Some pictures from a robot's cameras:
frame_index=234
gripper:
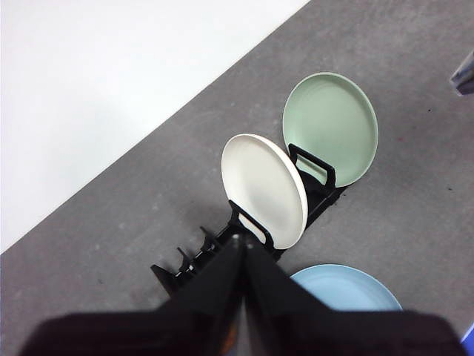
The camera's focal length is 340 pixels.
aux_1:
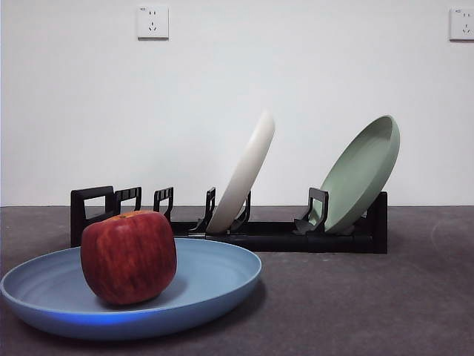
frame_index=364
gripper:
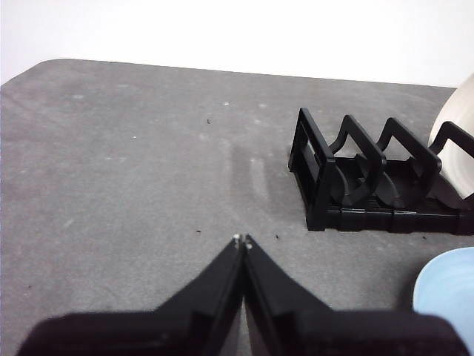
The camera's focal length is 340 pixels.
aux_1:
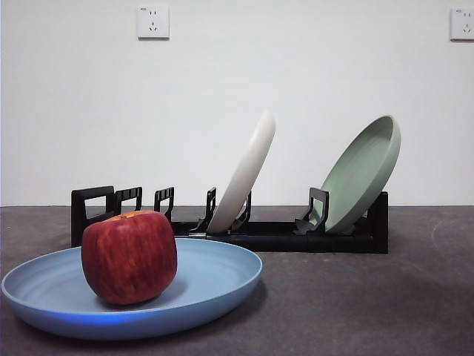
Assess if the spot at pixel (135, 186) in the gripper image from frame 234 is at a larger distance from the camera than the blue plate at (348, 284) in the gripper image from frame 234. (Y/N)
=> Y
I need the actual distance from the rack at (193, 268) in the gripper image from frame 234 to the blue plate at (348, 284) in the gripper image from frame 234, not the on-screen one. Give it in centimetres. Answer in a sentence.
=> They're about 25.8cm apart.
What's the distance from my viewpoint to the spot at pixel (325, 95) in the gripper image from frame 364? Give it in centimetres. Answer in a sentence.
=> It's 66.2cm away.
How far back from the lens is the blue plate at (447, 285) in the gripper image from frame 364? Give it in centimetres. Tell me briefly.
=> About 27.4cm from the camera.
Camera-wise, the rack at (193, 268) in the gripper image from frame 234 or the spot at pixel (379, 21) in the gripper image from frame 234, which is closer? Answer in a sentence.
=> The closer one is the rack at (193, 268) in the gripper image from frame 234.
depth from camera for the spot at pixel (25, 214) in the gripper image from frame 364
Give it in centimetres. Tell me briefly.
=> About 30.0cm from the camera.
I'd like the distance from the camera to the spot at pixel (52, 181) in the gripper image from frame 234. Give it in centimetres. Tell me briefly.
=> Estimated at 79.5cm.
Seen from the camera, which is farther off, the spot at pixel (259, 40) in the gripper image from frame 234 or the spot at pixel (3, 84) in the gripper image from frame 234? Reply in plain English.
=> Looks like the spot at pixel (259, 40) in the gripper image from frame 234.
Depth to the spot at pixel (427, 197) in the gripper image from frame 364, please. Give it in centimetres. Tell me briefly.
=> About 36.2cm.
